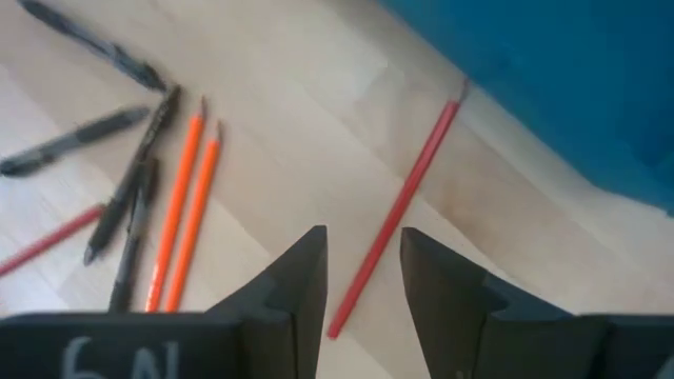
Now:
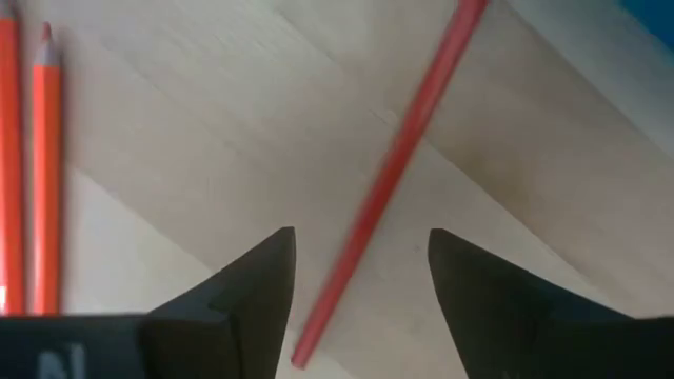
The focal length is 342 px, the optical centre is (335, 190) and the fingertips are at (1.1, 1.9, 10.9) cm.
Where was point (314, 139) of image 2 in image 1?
[356, 192]
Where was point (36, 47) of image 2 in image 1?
[210, 132]
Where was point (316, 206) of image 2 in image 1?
[351, 232]
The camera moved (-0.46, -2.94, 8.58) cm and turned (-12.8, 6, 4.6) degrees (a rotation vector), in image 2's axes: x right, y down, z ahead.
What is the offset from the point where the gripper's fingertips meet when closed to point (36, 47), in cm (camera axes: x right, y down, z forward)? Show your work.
Same point in image 1: (210, 132)
Lens distortion: small
Corrected for the turn = (210, 132) rotated by (12.8, -6, -4.6) degrees = (150, 57)
Disparity in x = 150 - 36 = 114 px
Pixels from centre = 150 - 335 = -185 px
Depth = (focal length * move right - pixels from centre * move ahead) / disparity = (342 * (-0.46) - (-185) * 8.58) / 114 = (-157.32 - (-1587.3)) / 114 = 1429.98 / 114 = 12.5 cm
Right of the camera ~ -11.1 cm
Down from the camera ~ -5.3 cm
From the fingertips = (right, down, depth) - fingertips = (-11.1, -5.3, 12.5) - (1.1, 1.9, 10.9) = (-12.2, -7.2, 1.6) cm
Between the fingers? no
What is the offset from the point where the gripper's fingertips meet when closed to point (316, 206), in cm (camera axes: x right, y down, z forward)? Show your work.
Same point in image 1: (351, 232)
Lens distortion: small
Corrected for the turn = (351, 232) rotated by (12.8, -6, -4.6) degrees = (315, 155)
Disparity in y = 155 - 206 = -51 px
Pixels from centre = 155 - 190 = -35 px
Depth = (focal length * move down - pixels from centre * move ahead) / disparity = (342 * (-2.94) - (-35) * 8.58) / (-51) = (-1005.48 - (-300.3)) / (-51) = -705.18 / (-51) = 13.8 cm
Right of the camera = (x - centre x) * depth / focal length = (316 - 335) * 13.8 / 342 = -0.8 cm
Down from the camera = (y - centre y) * depth / focal length = (206 - 190) * 13.8 / 342 = 0.6 cm
From the fingertips = (right, down, depth) - fingertips = (-0.8, 0.6, 13.8) - (1.1, 1.9, 10.9) = (-1.9, -1.3, 2.9) cm
Between the fingers? no
